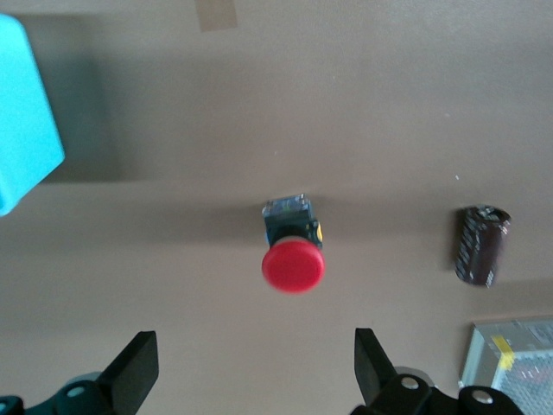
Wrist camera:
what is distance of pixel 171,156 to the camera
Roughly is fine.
~0.25 m
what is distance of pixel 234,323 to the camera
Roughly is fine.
~0.32 m
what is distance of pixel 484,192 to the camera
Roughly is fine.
~0.26 m
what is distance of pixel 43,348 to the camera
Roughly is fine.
~0.33 m
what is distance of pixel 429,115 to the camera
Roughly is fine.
~0.24 m
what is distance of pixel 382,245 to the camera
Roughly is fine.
~0.28 m
